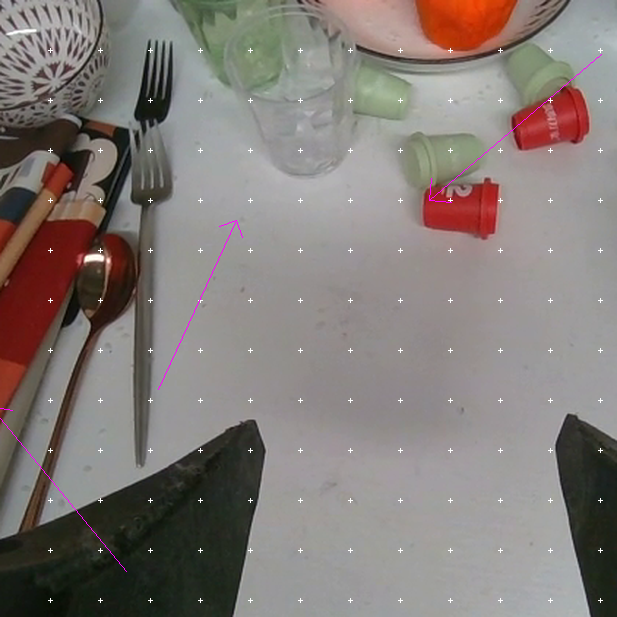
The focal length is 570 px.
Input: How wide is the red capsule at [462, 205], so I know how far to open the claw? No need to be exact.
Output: Just about 3 centimeters.
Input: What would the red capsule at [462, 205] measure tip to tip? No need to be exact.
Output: 4 centimeters.
